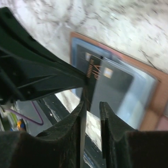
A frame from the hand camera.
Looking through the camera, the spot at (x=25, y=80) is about 0.188 meters away.
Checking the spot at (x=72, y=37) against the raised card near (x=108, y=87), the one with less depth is the raised card near (x=108, y=87).
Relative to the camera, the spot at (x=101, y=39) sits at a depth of 0.182 meters.
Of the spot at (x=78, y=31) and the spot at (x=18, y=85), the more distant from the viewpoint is the spot at (x=78, y=31).
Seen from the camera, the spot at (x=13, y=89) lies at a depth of 0.188 meters.
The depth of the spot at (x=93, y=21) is 0.185 meters.
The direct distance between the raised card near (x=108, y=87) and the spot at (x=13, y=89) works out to 0.113 meters.
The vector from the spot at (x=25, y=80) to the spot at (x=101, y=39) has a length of 0.103 meters.
